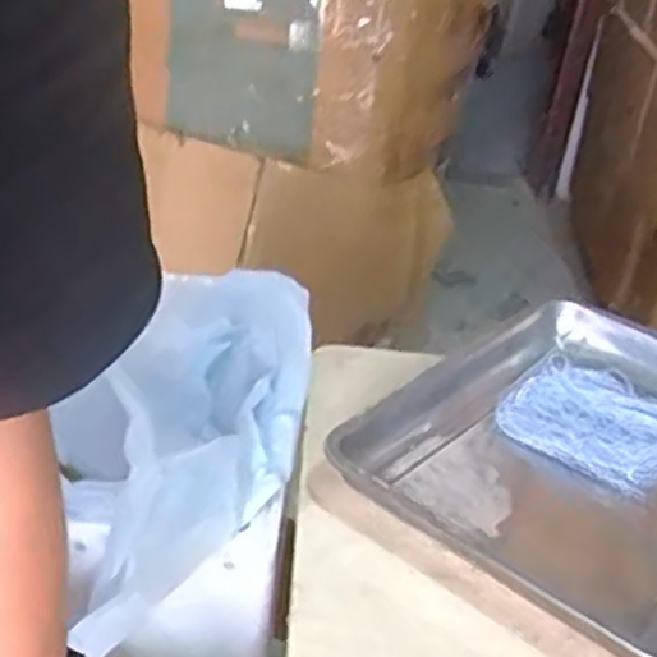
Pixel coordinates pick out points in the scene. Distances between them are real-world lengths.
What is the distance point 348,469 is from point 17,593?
1.321 ft

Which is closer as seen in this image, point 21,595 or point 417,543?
point 21,595

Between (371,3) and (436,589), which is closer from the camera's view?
(436,589)

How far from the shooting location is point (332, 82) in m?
1.55

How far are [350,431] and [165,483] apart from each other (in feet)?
0.57

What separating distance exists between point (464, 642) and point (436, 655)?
0.088 ft

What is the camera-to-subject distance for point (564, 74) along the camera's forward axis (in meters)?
2.82

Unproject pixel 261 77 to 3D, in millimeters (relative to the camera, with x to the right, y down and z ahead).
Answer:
(-121, -434, 1613)

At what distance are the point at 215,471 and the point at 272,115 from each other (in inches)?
40.32

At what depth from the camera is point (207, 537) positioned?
27.10 inches

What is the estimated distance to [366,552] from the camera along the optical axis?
2.382 ft

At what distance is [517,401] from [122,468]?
0.41m

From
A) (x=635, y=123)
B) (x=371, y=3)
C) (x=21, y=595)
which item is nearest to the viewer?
(x=21, y=595)

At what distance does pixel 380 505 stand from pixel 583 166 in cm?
202.8

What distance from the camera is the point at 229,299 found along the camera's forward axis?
106.1cm

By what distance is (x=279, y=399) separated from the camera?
867 millimetres

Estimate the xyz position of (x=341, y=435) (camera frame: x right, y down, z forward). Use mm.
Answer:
(11, 93, 763)

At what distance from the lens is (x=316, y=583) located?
27.25 inches

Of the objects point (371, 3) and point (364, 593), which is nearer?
point (364, 593)

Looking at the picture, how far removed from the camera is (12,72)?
0.24m

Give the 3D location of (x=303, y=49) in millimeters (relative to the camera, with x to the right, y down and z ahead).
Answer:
(-46, -466, 1568)

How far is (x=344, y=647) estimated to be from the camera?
64.2 centimetres

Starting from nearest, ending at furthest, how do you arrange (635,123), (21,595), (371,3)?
(21,595) < (371,3) < (635,123)
